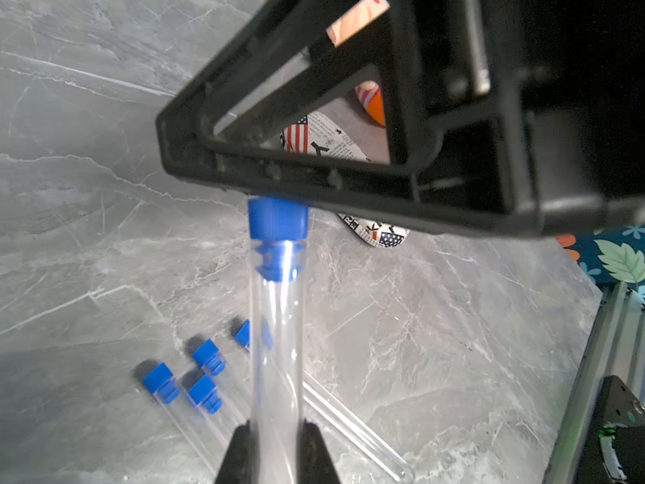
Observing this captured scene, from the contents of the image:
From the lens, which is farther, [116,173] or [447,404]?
[447,404]

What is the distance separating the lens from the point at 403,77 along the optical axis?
67 millimetres

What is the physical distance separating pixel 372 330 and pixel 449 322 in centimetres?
9.7

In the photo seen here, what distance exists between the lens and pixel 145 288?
21.6 centimetres

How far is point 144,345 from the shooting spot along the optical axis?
0.200 metres

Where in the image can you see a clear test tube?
(275, 345)

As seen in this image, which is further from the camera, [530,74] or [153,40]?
[153,40]

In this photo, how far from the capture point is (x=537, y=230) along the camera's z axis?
5.6cm

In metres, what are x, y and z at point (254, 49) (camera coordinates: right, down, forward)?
(-0.015, -0.039, 0.072)

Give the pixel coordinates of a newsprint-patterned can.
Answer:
[324,141]

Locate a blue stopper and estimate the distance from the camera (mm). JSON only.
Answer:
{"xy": [278, 219], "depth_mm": 80}

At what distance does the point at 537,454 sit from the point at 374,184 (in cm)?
37.0

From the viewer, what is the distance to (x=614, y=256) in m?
0.568

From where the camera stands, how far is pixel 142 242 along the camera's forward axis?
0.229 m

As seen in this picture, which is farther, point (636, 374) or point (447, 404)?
point (636, 374)

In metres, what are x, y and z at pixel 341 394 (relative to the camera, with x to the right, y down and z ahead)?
(0.013, 0.109, 0.253)

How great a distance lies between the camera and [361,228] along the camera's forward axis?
325mm

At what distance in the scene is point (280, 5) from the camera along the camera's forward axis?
68 mm

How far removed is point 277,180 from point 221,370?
0.172 m

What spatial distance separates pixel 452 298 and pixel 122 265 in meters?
0.313
